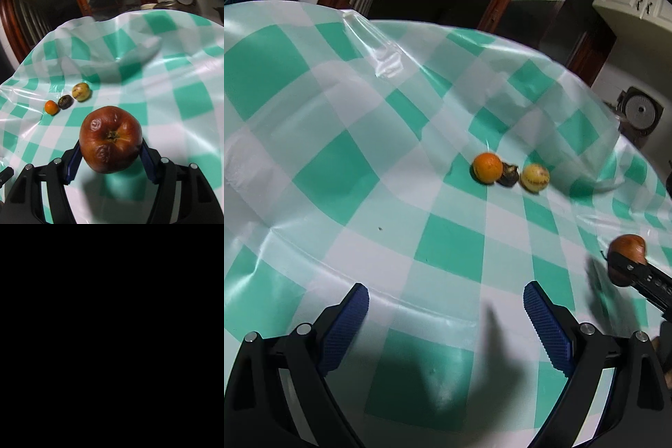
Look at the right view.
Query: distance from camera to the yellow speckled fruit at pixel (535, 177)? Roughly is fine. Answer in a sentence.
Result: It's roughly 291 mm from the lens.
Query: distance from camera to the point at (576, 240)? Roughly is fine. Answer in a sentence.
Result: It's roughly 271 mm from the lens.
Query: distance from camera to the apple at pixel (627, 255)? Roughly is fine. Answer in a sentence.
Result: It's roughly 177 mm from the lens.
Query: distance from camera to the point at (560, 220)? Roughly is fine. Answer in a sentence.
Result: It's roughly 292 mm from the lens.
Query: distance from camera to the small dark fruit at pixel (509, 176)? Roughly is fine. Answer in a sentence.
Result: It's roughly 278 mm from the lens.
